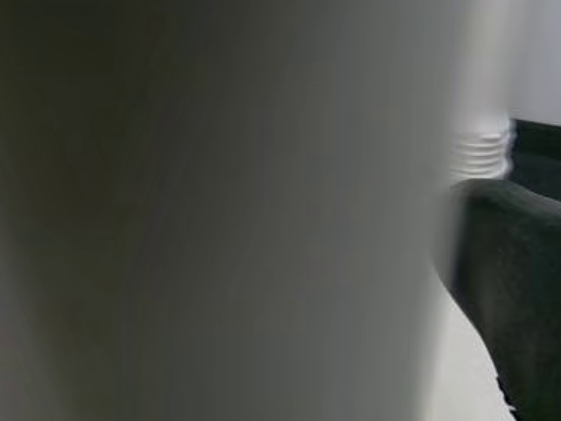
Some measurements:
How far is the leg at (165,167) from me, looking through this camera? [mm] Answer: 72
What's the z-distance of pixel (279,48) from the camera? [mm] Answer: 77
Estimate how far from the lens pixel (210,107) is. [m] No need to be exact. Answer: 0.07
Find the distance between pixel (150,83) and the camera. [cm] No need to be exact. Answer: 7
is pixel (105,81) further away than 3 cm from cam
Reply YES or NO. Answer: YES
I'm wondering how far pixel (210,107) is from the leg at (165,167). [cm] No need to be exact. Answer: 1
